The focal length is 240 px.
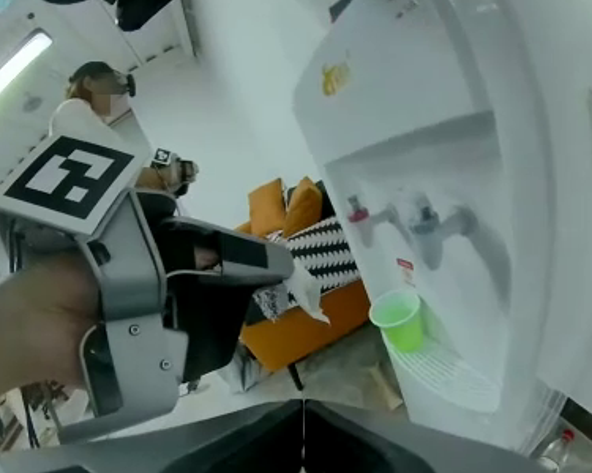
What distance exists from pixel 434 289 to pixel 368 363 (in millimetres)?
726

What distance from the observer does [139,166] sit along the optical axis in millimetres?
122

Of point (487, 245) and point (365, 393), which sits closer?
point (487, 245)

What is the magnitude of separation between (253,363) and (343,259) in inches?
27.95

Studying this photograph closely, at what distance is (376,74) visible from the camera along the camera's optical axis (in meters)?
0.156

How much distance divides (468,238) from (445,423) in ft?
1.256

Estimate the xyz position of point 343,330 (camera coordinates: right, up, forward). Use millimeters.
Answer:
(177, -348, 832)

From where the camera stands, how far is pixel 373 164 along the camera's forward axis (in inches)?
10.66

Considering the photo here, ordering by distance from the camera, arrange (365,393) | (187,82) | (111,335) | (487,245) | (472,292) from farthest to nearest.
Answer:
(187,82), (365,393), (472,292), (487,245), (111,335)

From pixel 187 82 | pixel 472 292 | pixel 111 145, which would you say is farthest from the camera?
pixel 187 82

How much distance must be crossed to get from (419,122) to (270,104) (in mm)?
1591

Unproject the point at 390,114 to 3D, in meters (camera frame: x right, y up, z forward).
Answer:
(0.067, 0.092, 0.165)

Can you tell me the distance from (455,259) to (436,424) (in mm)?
418

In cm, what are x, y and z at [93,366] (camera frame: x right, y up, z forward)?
(-10.0, -5.7, 8.5)

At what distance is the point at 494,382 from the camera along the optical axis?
0.191 meters

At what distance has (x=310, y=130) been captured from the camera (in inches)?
11.89

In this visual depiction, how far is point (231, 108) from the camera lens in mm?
2661

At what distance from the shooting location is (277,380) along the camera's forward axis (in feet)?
3.172

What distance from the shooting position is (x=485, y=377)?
20.6cm

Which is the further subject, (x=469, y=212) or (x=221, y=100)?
(x=221, y=100)

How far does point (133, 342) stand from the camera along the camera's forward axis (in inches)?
3.68

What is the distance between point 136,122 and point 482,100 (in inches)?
145.43

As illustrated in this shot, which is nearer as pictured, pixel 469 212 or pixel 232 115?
pixel 469 212
